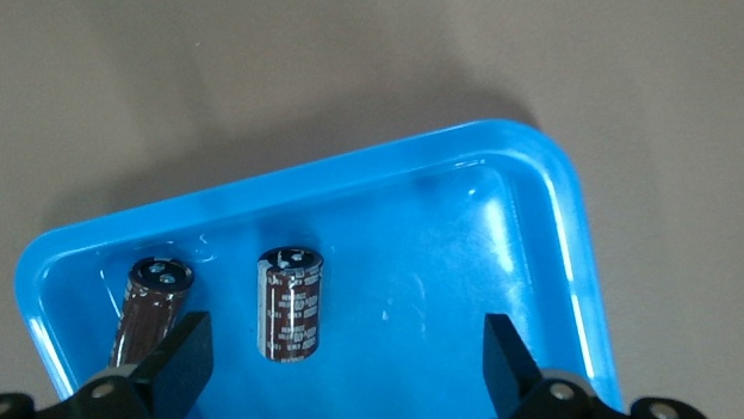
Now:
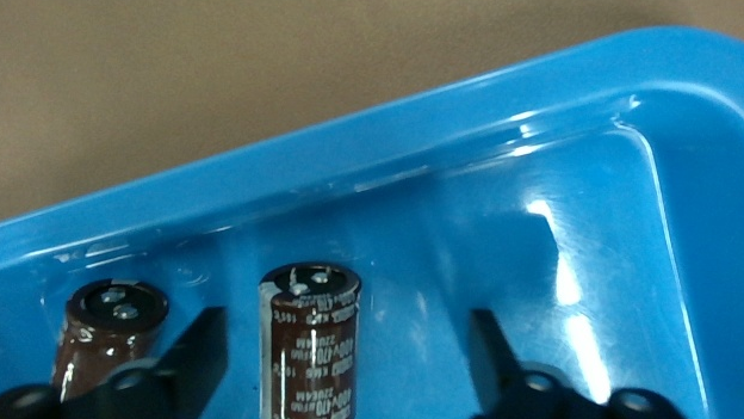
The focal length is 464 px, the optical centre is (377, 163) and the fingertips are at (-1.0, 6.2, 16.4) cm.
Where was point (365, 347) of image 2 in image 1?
[326, 298]
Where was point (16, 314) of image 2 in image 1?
[84, 280]
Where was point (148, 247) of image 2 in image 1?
[176, 237]
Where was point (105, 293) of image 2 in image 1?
[151, 266]
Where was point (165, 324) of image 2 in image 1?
[191, 287]
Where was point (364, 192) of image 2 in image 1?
[325, 203]
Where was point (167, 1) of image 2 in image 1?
[194, 72]
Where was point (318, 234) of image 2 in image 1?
[296, 227]
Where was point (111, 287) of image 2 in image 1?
[155, 262]
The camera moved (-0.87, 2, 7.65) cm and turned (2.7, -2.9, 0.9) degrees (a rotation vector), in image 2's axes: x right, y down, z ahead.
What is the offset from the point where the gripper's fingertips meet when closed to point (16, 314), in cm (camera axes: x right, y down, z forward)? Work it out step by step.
Same point in image 1: (84, 280)
Lens distortion: small
Without the rotation = (84, 280) rotated by (-2.7, 2.9, -0.9) degrees = (114, 304)
Shift in x = 114 - 16 = 98 px
Pixels from centre = 114 - 377 = -263 px
Depth = (focal length × move right - pixels from centre × move ahead) / shift = (464 × (-0.87) - (-263) × 7.65) / 98 = (-403.68 - (-2011.95)) / 98 = 1608.27 / 98 = 16.4 cm
Right of the camera ≈ -12.9 cm
Down from the camera ≈ 5.4 cm
Offset = (right, down, depth) - fingertips = (-12.9, 5.4, 16.4) - (-1.0, 6.2, 16.4) = (-11.9, -0.8, 0.0) cm
Between the fingers? no
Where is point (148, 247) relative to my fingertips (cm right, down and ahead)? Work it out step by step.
Same point in image 1: (176, 237)
Lens distortion: small
Without the rotation = (176, 237) rotated by (-2.7, 2.9, -0.9) degrees = (203, 261)
Shift in x = 203 - 148 = 55 px
Pixels from centre = 203 - 377 = -174 px
Depth = (focal length × move right - pixels from centre × move ahead) / shift = (464 × (-0.87) - (-174) × 7.65) / 55 = (-403.68 - (-1331.1)) / 55 = 927.42 / 55 = 16.9 cm
Right of the camera = (x - centre x) × depth / focal length = (148 - 377) × 16.9 / 464 = -8.3 cm
Down from the camera = (y - centre y) × depth / focal length = (247 - 163) × 16.9 / 464 = 3.1 cm
Offset = (right, down, depth) - fingertips = (-8.3, 3.1, 16.9) - (-1.0, 6.2, 16.4) = (-7.3, -3.1, 0.5) cm
Between the fingers? no
